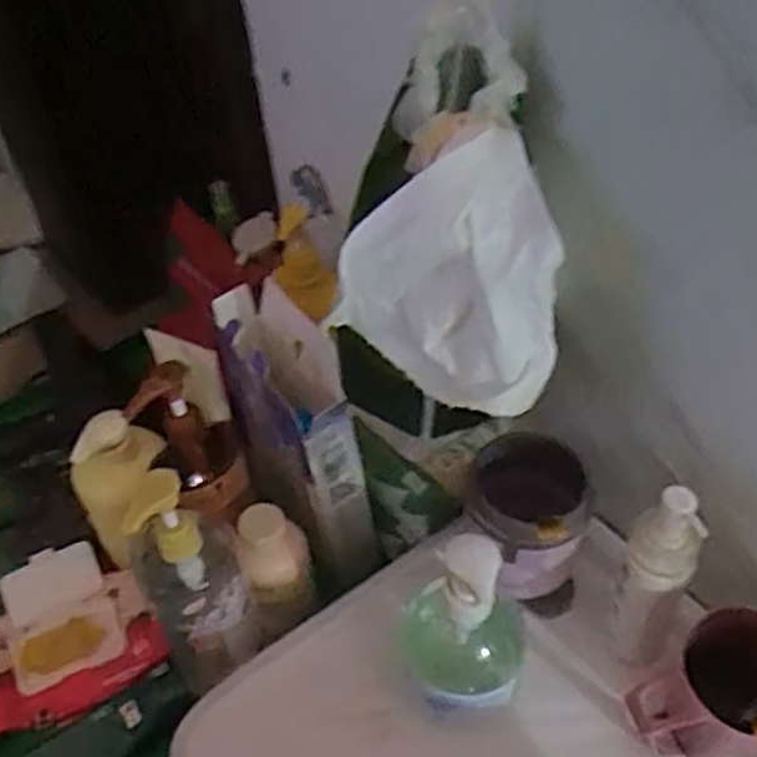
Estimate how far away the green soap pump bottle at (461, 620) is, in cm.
53.6
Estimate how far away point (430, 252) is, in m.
0.395
